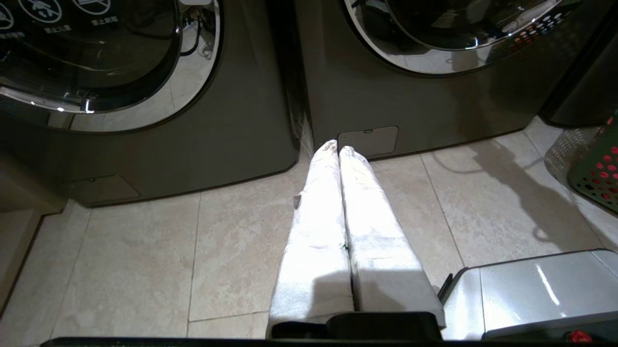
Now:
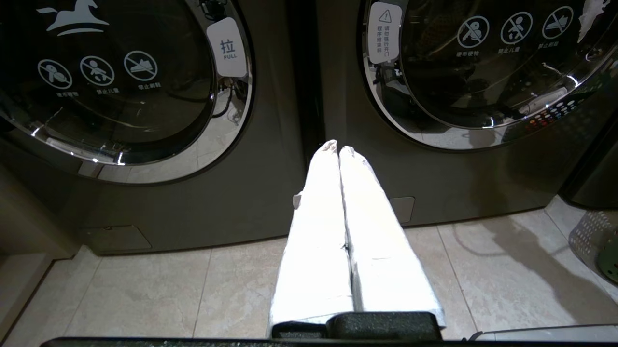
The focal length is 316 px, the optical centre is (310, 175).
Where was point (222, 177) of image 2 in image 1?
[201, 118]
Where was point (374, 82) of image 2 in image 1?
[353, 5]
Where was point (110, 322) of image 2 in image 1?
[111, 268]
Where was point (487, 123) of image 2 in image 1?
[471, 43]
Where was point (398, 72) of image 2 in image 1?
out of view
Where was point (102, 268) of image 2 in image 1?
[93, 219]
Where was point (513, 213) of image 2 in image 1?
[494, 137]
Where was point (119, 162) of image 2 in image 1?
[88, 110]
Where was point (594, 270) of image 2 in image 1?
[564, 185]
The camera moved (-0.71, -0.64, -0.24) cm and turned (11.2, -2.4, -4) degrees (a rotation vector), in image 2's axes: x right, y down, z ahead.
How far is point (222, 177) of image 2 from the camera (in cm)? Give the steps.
In image 1: (201, 118)
Lens distortion: small
Corrected for the turn = (201, 118) rotated by (-11.2, 2.4, 4) degrees = (219, 174)
Parallax in x = 219 - 222 = -3 px, too small to triangulate
Estimated depth ≈ 74.0 cm
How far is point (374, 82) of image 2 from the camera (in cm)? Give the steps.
In image 1: (353, 5)
Lens distortion: small
Corrected for the turn = (353, 5) rotated by (-11.2, 2.4, 4) degrees = (372, 81)
Parallax in x = 372 - 374 = -2 px, too small to triangulate
Estimated depth ≈ 58.6 cm
